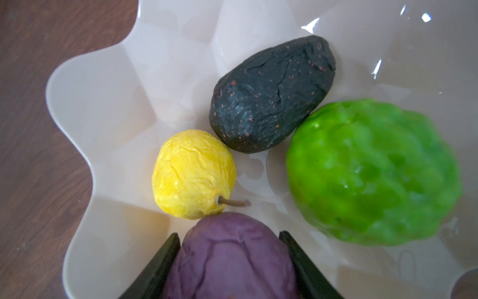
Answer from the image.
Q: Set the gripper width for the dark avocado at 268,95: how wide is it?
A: Around 0.047 meters, I'd say.
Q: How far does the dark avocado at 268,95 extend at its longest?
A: 0.085 meters.
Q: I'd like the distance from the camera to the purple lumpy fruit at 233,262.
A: Approximately 0.063 meters.
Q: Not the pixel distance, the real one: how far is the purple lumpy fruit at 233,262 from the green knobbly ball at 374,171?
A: They're about 0.065 meters apart.
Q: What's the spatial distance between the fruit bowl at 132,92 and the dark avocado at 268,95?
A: Around 0.089 meters, point to point.
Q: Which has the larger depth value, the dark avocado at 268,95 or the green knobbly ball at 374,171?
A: The dark avocado is the more distant one.
